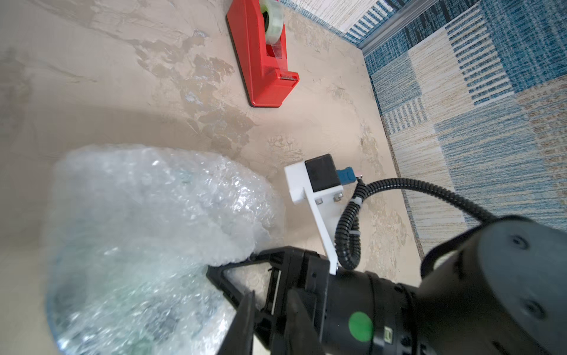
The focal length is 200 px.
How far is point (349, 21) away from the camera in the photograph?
22.26 inches

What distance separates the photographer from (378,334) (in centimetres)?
12.3

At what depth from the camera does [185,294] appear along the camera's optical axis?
0.162m

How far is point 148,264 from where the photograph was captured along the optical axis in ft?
0.461

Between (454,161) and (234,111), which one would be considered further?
(454,161)

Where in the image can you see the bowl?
[91, 310]

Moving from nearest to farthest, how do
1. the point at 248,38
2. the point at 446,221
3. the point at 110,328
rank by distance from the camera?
the point at 110,328
the point at 248,38
the point at 446,221

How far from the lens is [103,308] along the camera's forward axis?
13.1 cm

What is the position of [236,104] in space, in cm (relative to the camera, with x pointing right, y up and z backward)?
(-5.5, 9.1, -28.3)

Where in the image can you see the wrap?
[159, 221]

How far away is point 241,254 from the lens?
6.49 inches

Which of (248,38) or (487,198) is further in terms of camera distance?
(487,198)

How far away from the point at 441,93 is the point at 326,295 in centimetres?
64.2

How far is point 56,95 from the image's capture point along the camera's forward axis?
0.178 m

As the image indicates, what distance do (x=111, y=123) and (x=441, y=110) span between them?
2.336ft

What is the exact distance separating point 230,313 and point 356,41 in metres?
0.761

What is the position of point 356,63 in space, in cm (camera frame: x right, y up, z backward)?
(21.0, 26.3, -51.2)

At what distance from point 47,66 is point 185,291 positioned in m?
0.224

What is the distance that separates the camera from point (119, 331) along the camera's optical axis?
13.6 centimetres
